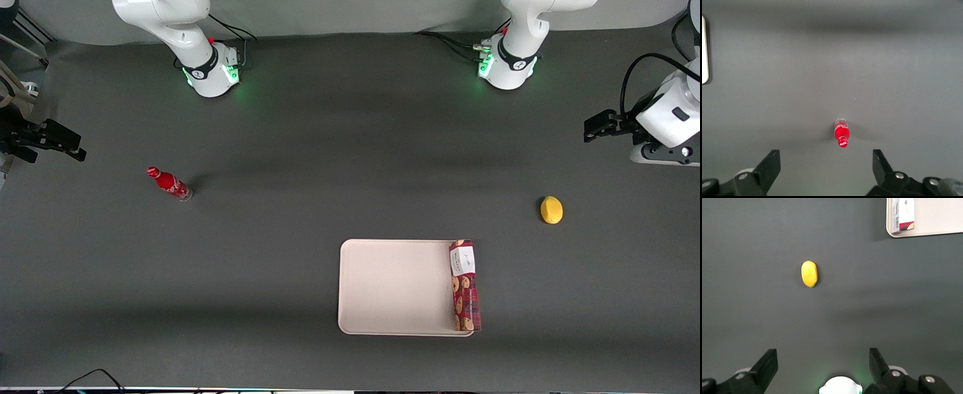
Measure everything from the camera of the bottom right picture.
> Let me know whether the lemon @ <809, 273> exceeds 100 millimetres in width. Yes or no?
No.
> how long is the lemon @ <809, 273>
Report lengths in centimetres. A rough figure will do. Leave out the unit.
9
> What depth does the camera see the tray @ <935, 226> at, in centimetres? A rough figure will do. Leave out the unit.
50
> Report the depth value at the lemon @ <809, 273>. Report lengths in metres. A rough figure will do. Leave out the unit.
0.50
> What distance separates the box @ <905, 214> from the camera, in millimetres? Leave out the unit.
439
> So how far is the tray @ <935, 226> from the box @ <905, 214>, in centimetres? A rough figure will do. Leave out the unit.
13
